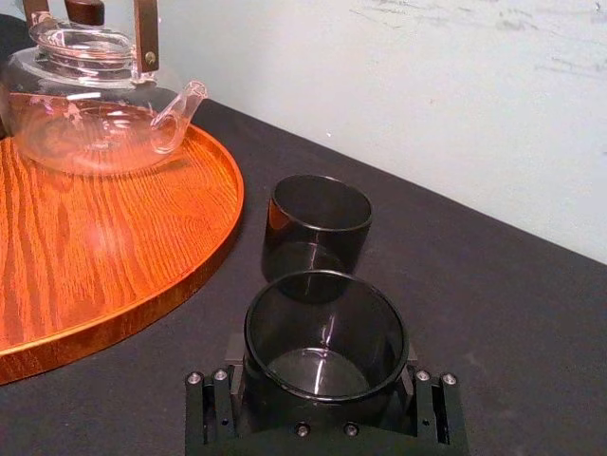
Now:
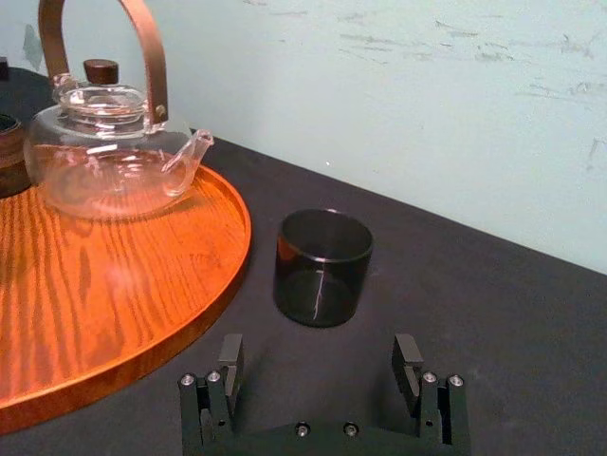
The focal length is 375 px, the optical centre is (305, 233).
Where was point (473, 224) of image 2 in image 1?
[476, 206]
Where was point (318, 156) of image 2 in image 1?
[319, 125]
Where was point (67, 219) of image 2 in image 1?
[45, 173]
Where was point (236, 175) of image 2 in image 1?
[232, 139]
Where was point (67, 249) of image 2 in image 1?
[44, 204]
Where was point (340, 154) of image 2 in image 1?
[342, 124]
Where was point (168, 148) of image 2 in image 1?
[157, 102]
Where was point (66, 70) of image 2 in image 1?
[46, 8]
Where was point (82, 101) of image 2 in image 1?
[62, 41]
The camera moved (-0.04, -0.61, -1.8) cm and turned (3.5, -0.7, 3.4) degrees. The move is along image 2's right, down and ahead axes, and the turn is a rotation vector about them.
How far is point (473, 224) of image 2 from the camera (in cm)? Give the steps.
In image 1: (476, 206)
Lens distortion: small
With the camera's turn undone = (476, 206) rotated by (-3.5, 0.7, -3.4) degrees = (480, 219)
Shift in x = 480 - 473 = 7 px, too small to triangulate
Estimated depth ≈ 41.8 cm
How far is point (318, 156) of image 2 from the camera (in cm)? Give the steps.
In image 1: (319, 125)
Lens distortion: small
With the camera's turn undone = (319, 125) rotated by (-3.5, 0.7, -3.4) degrees = (318, 149)
Shift in y = 149 - 156 = -7 px, too small to triangulate
Estimated depth ≈ 48.1 cm
